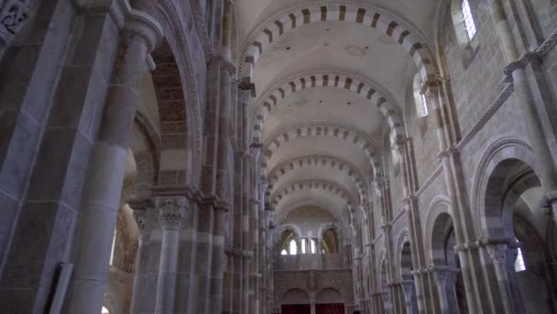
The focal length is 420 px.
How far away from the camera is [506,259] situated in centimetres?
1024

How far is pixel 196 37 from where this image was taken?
8.25 meters

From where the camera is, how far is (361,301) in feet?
91.1

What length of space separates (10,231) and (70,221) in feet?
1.41

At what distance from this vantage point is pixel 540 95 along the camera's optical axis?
25.1 ft

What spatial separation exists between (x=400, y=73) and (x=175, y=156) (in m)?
12.5

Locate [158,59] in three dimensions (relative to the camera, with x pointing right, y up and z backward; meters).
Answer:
(-1.95, 1.58, -6.82)

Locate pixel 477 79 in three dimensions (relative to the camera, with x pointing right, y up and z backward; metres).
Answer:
(5.12, 1.99, -10.83)

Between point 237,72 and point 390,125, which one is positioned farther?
point 390,125

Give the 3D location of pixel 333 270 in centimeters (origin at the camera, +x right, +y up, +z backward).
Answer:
(428, -874, -3256)

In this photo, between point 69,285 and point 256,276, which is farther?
point 256,276

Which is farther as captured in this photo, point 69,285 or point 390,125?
point 390,125

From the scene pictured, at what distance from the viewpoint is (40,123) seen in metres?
3.48

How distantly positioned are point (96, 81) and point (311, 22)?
12423mm

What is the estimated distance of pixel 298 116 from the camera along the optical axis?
22.3m

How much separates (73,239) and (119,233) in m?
16.6

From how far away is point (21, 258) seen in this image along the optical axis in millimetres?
3059

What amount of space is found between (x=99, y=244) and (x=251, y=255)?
999cm

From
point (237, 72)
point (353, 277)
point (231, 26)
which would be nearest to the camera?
point (231, 26)

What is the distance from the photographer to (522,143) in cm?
885

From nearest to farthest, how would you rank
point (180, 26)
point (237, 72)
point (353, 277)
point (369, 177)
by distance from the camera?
point (180, 26), point (237, 72), point (369, 177), point (353, 277)

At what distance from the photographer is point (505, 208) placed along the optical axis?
10.9 meters

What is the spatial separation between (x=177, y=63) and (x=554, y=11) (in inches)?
266
